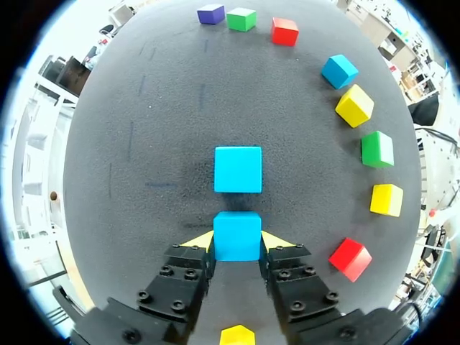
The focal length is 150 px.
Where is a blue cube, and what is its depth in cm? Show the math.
Pixel: (238, 235)
Edge pixels: (213, 236), (261, 236)
Apparent size = 261 − 213 = 48 px
True size ≈ 3.1 cm
Distance = focal length × true size / apparent size = 150 × 3.1 / 48 = 9.7 cm
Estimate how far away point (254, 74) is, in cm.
13.3
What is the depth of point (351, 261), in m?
0.089
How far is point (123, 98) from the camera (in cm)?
13.9
